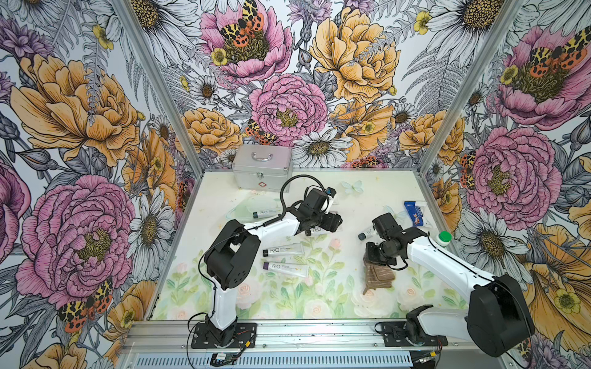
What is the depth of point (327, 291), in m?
0.848
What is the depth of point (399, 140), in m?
1.142
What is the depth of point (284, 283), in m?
0.867
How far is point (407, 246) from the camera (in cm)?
60.1
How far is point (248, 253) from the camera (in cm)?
49.9
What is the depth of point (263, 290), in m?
0.849
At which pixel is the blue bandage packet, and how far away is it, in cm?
(416, 214), 102.1 cm
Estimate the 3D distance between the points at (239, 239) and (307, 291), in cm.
42.0
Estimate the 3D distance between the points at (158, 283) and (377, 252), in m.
0.835
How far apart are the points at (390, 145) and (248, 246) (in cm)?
92.6
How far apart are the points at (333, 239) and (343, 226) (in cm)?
7.9
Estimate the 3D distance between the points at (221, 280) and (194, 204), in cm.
69.1
